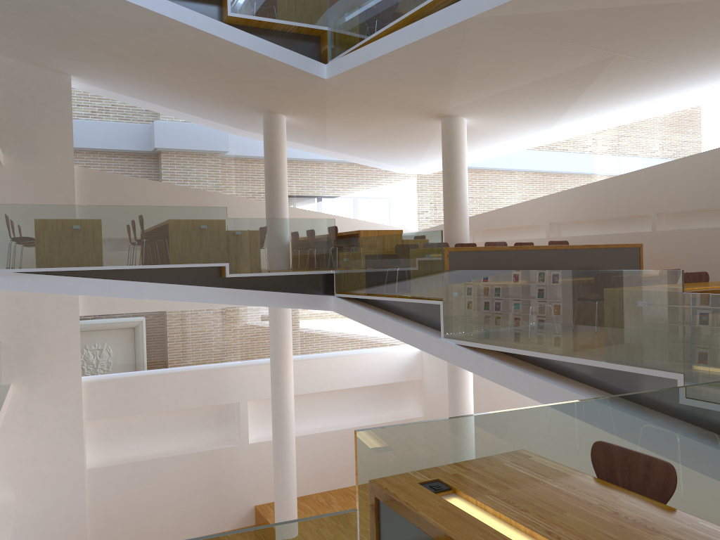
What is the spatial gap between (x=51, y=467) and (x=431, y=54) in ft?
32.4

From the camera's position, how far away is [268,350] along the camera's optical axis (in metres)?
13.7

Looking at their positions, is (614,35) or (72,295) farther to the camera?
(72,295)

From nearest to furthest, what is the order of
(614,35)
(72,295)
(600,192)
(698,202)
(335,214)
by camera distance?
(614,35) → (698,202) → (600,192) → (72,295) → (335,214)

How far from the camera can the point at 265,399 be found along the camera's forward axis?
13841 mm

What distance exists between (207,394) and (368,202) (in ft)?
18.6

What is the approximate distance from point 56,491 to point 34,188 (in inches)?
221

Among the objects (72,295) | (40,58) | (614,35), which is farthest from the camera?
(72,295)

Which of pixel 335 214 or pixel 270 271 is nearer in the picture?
pixel 270 271

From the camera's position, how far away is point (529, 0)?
5885 mm

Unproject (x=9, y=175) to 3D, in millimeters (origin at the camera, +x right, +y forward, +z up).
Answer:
(-6289, 11187, 1697)

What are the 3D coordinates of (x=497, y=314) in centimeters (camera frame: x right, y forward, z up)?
(138, 627, -45)

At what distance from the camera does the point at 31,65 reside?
1133cm

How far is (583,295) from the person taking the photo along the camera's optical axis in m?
5.35

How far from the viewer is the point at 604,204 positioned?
9941mm

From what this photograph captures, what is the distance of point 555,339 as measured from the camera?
5.64 metres

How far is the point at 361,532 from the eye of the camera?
2497 mm

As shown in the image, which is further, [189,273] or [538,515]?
[189,273]

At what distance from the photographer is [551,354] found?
18.6ft

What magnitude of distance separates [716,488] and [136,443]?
11.6 metres

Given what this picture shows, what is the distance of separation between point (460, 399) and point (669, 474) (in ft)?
27.8

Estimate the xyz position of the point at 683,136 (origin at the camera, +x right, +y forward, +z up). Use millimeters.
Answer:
(4559, 8780, 1876)

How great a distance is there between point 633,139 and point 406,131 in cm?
402
